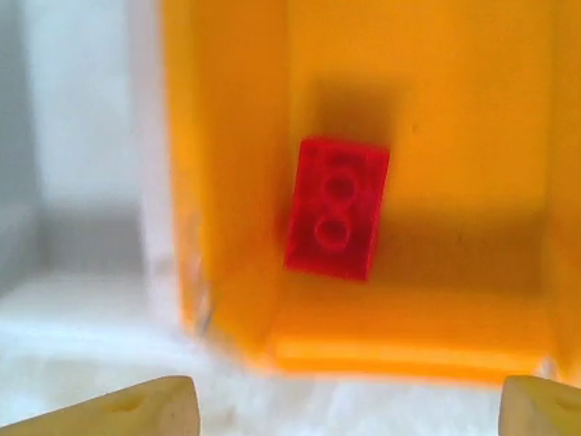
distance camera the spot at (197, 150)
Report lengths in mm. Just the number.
150
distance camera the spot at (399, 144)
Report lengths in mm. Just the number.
207
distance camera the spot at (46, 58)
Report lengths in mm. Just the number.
242
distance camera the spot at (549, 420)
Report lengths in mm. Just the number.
71
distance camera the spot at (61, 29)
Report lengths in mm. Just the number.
239
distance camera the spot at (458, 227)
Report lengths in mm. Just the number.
207
